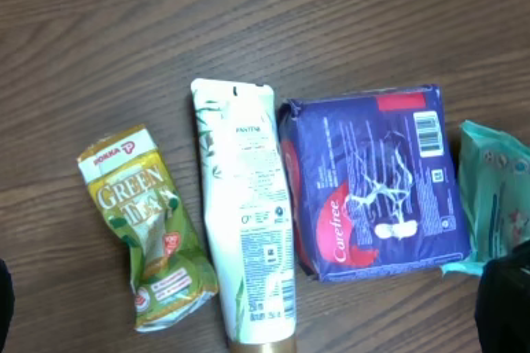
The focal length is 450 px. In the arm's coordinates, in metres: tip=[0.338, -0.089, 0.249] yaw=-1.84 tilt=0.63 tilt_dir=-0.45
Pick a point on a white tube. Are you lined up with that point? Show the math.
White tube: at (243, 172)
Going straight down, the gripper lands at: (194, 225)
Offset right in the picture ~ 0.034 m
Offset up in the picture ~ 0.037 m
Picture right, in the arm's axes = (cos(yaw), sin(yaw)) = (cos(-1.84), sin(-1.84)) = (-0.266, -0.964)
Picture up, in the arm's axes = (-sin(yaw), cos(yaw)) = (0.964, -0.266)
Move = offset right * picture right + offset up * picture up = 0.034 * (-0.266, -0.964) + 0.037 * (0.964, -0.266) = (0.027, -0.043) m
Goal = tip + move = (0.338, -0.089) + (0.027, -0.043) = (0.365, -0.132) m
Distance to move = sqrt(0.027**2 + (-0.043)**2) = 0.051 m
Lined up (within 0.02 m)? 0.051 >= 0.02, so no
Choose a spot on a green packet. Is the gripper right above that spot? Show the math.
Green packet: at (173, 282)
Going straight down, the gripper lands at: (194, 225)
Offset right in the picture ~ -0.013 m
Offset up in the picture ~ -0.034 m
Picture right, in the arm's axes = (cos(yaw), sin(yaw)) = (cos(-1.84), sin(-1.84)) = (-0.266, -0.964)
Picture up, in the arm's axes = (-sin(yaw), cos(yaw)) = (0.964, -0.266)
Move = offset right * picture right + offset up * picture up = -0.013 * (-0.266, -0.964) + (-0.034) * (0.964, -0.266) = (-0.029, 0.022) m
Goal = tip + move = (0.338, -0.089) + (-0.029, 0.022) = (0.309, -0.067) m
Distance to move = sqrt((-0.029)**2 + 0.022**2) = 0.036 m
Lined up (within 0.02 m)? 0.036 >= 0.02, so no
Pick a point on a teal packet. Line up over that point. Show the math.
Teal packet: at (503, 172)
Going straight down, the gripper lands at: (194, 225)
Offset right in the picture ~ 0.224 m
Offset up in the picture ~ 0.039 m
Picture right, in the arm's axes = (cos(yaw), sin(yaw)) = (cos(-1.84), sin(-1.84)) = (-0.266, -0.964)
Picture up, in the arm's axes = (-sin(yaw), cos(yaw)) = (0.964, -0.266)
Move = offset right * picture right + offset up * picture up = 0.224 * (-0.266, -0.964) + 0.039 * (0.964, -0.266) = (-0.022, -0.226) m
Goal = tip + move = (0.338, -0.089) + (-0.022, -0.226) = (0.316, -0.315) m
Distance to move = sqrt((-0.022)**2 + (-0.226)**2) = 0.227 m
Lined up before moving (within 0.02 m)? 0.227 >= 0.02, so no
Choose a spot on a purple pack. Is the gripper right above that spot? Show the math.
Purple pack: at (381, 227)
Going straight down, the gripper lands at: (194, 225)
Offset right in the picture ~ 0.127 m
Offset up in the picture ~ 0.000 m
Picture right, in the arm's axes = (cos(yaw), sin(yaw)) = (cos(-1.84), sin(-1.84)) = (-0.266, -0.964)
Picture up, in the arm's axes = (-sin(yaw), cos(yaw)) = (0.964, -0.266)
Move = offset right * picture right + offset up * picture up = 0.127 * (-0.266, -0.964) + 0.000 * (0.964, -0.266) = (-0.034, -0.122) m
Goal = tip + move = (0.338, -0.089) + (-0.034, -0.122) = (0.304, -0.211) m
Distance to move = sqrt((-0.034)**2 + (-0.122)**2) = 0.127 m
Lined up (within 0.02 m)? 0.127 >= 0.02, so no
